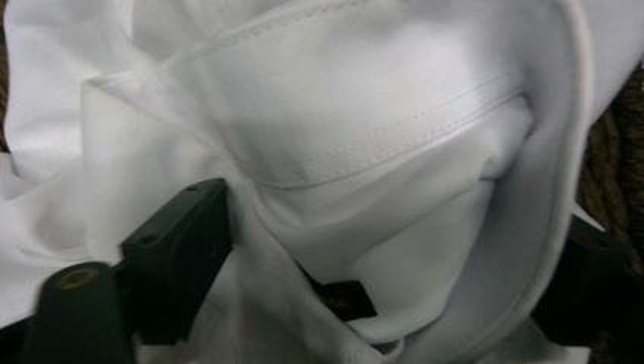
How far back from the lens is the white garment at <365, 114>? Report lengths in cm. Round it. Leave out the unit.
8
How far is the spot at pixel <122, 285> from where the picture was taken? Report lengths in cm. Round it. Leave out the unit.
7
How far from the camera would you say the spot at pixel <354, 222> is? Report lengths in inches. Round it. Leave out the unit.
3
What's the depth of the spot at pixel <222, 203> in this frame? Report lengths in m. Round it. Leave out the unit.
0.09
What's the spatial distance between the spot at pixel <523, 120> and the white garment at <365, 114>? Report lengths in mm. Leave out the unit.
37
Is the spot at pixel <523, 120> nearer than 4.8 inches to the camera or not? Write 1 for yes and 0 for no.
1
